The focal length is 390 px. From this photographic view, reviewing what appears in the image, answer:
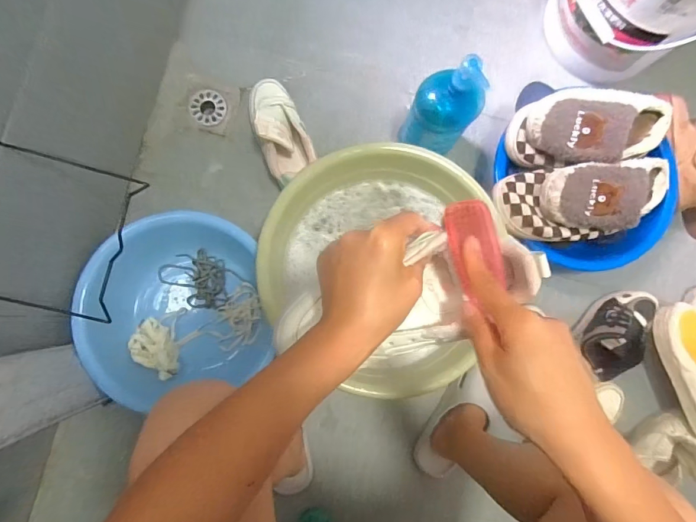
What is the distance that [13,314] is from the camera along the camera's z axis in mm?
545

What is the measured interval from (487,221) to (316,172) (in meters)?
0.35

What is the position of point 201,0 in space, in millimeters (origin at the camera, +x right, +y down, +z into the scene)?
(-290, -513, 817)

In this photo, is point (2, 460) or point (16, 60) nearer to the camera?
point (16, 60)

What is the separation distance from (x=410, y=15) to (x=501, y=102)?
0.882 feet

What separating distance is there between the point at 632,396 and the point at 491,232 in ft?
2.37

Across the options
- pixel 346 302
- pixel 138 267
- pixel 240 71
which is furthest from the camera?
pixel 240 71

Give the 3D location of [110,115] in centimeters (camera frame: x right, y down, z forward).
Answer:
(-37.1, -22.5, 63.1)

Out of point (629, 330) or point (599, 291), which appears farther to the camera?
point (599, 291)

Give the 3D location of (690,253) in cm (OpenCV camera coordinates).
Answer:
(70.3, -1.2, 81.9)

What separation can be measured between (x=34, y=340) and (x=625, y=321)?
100.5 centimetres

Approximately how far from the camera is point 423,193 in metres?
0.71

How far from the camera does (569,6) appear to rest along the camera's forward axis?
78.1cm

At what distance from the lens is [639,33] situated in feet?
2.39

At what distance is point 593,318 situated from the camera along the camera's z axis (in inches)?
30.26

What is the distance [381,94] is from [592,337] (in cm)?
62.3

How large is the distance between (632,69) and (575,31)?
136 mm

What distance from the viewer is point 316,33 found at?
86.1 centimetres

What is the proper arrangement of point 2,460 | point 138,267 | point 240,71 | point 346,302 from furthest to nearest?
point 240,71 > point 138,267 > point 2,460 > point 346,302

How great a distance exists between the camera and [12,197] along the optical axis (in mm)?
497

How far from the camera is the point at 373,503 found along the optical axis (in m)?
0.71

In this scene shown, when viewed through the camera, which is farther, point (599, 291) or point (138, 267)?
point (599, 291)

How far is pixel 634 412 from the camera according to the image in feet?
2.58
